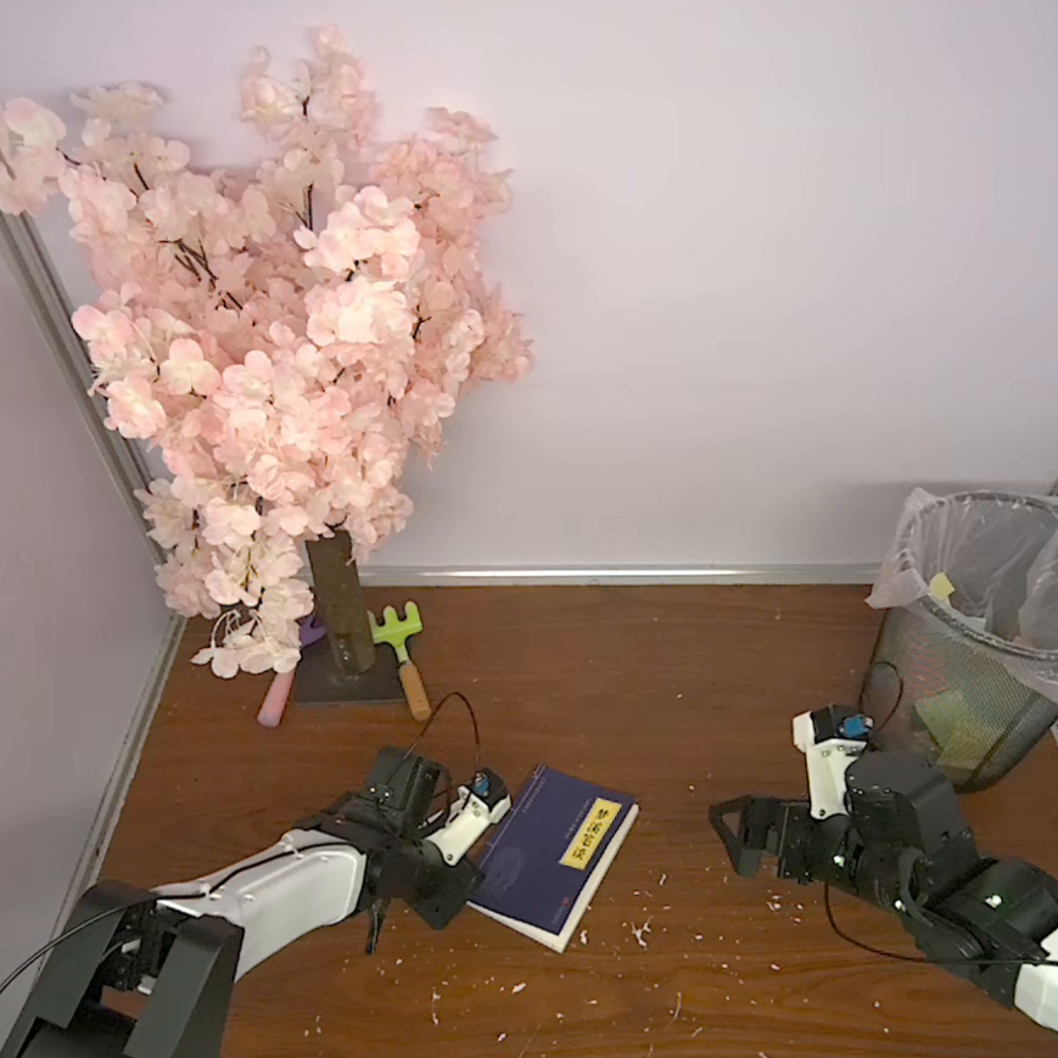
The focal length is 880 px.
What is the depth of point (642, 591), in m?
1.227
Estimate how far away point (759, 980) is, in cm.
87.9
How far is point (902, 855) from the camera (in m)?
0.606
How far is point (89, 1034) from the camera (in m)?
0.463
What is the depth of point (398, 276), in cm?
58.1
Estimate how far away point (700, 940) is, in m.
0.906
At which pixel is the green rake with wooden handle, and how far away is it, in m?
(393, 628), 1.164 m
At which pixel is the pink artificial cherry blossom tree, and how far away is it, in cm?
(308, 309), 62.7 cm
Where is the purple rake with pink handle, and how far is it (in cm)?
(273, 707), 108.1 cm
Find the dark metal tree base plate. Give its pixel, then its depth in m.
(329, 671), 1.131 m
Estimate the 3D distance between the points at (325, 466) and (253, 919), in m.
0.383
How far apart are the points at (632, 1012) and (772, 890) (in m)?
0.199
